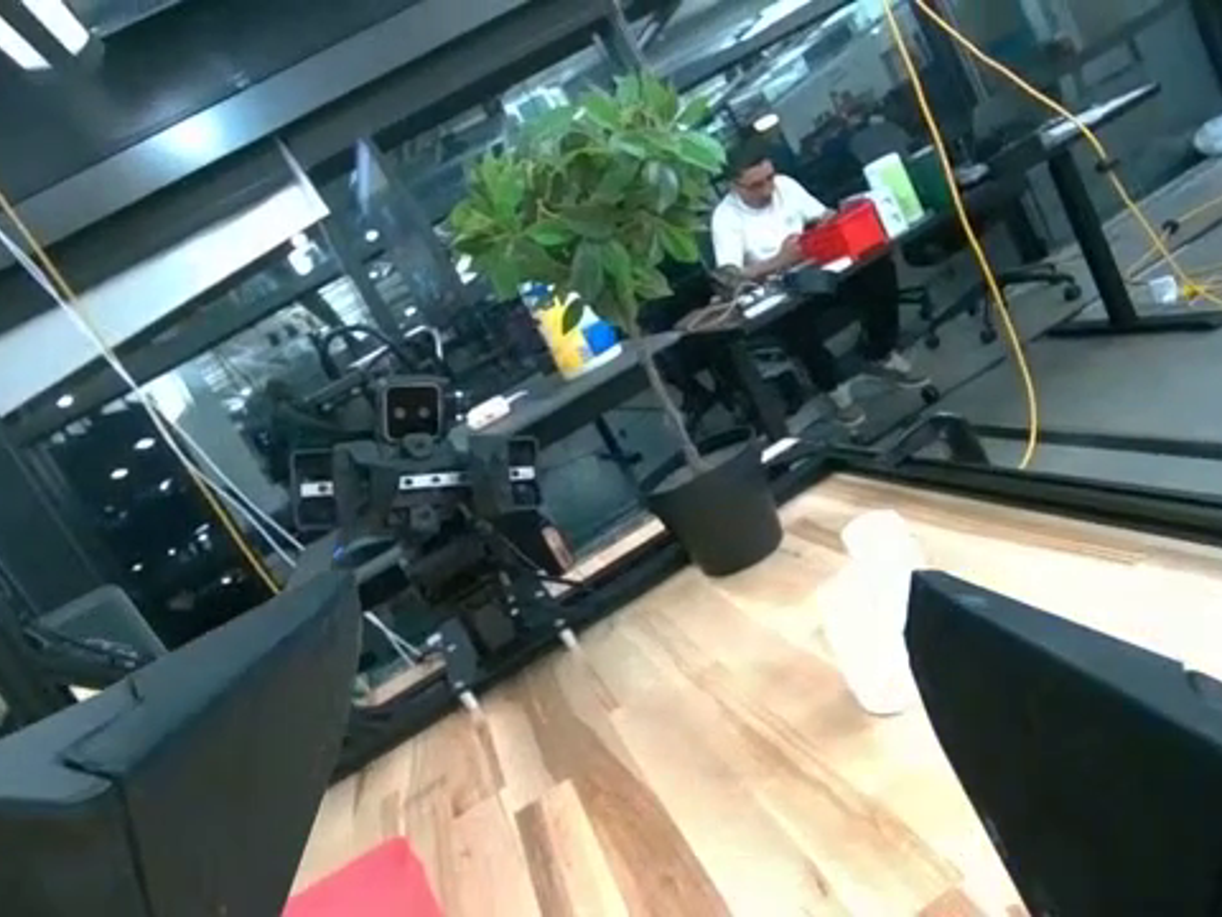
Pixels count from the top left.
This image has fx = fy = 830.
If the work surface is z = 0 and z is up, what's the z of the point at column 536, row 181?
The point at column 536, row 181 is 36.5 centimeters above the work surface.
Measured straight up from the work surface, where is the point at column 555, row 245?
Relative to the work surface, the height of the point at column 555, row 245 is 31.5 centimeters.
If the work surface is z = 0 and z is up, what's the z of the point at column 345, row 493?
The point at column 345, row 493 is 23.9 centimeters above the work surface.
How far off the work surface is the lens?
The camera is 29.0 centimeters above the work surface.
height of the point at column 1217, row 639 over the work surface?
Relative to the work surface, the height of the point at column 1217, row 639 is 0.0 centimeters.
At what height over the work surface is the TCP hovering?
The tool tip's height over the work surface is 24.9 centimeters.
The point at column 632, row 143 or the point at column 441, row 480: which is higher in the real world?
The one that's higher is the point at column 632, row 143.
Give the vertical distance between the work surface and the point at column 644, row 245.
The point at column 644, row 245 is 28.0 centimeters above the work surface.
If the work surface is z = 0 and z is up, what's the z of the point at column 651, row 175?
Relative to the work surface, the height of the point at column 651, row 175 is 32.3 centimeters.
